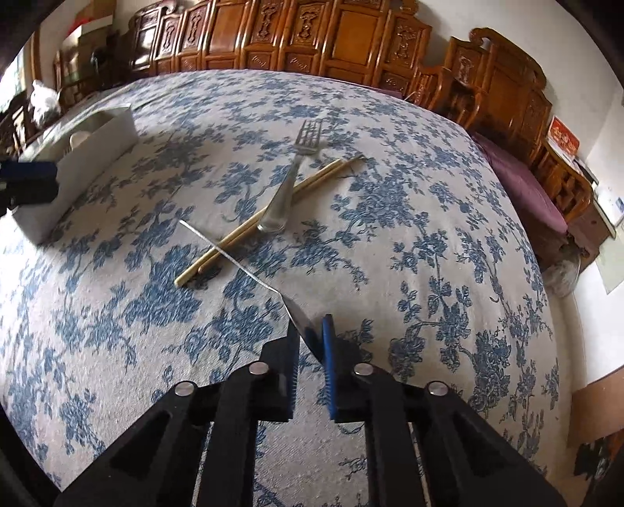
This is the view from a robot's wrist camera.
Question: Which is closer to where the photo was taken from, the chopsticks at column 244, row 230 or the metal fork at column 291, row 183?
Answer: The chopsticks.

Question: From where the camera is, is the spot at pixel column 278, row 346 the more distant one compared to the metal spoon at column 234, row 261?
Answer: No.

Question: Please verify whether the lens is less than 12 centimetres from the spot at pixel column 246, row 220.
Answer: No.

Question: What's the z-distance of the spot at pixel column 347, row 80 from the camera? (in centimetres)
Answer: 92.0 centimetres.

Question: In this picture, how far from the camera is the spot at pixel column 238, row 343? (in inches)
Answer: 4.8 inches.

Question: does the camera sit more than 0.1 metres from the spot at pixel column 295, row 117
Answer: Yes.

